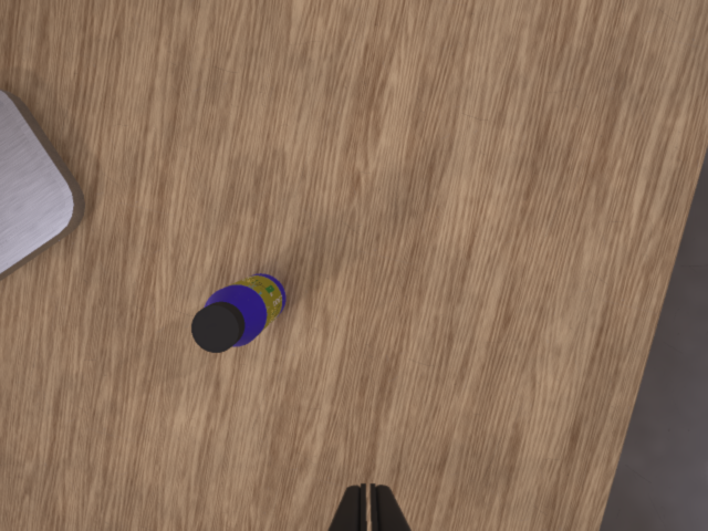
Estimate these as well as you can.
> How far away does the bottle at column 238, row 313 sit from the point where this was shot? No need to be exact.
28 cm
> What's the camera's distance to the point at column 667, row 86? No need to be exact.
35 cm
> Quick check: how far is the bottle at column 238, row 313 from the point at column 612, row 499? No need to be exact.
67 cm
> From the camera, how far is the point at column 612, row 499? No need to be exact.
66 cm
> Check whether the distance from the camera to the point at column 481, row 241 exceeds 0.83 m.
No
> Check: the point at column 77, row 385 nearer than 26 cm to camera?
No
